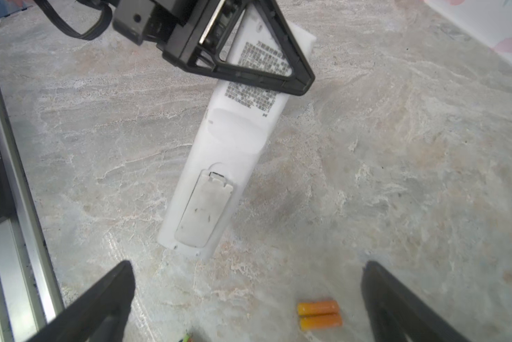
Would it be a mistake to describe the remote at (x=221, y=156) as being to the right of the batteries at (x=318, y=314) in this photo?
[A] yes
[B] no
=> A
If a sonar at the camera pinged, whose echo would come back first, the remote at (x=221, y=156) or the batteries at (x=318, y=314)?
[A] the remote
[B] the batteries
=> A
Sorting the batteries at (x=318, y=314) and the remote at (x=221, y=156) by pixel x in ascending order, which comes first, the remote at (x=221, y=156) or the batteries at (x=318, y=314)?
[A] the remote
[B] the batteries
=> A
If the remote at (x=221, y=156) and the batteries at (x=318, y=314) swapped places, would the remote at (x=221, y=156) end up farther from the camera than it is now?
[A] no
[B] yes
=> B
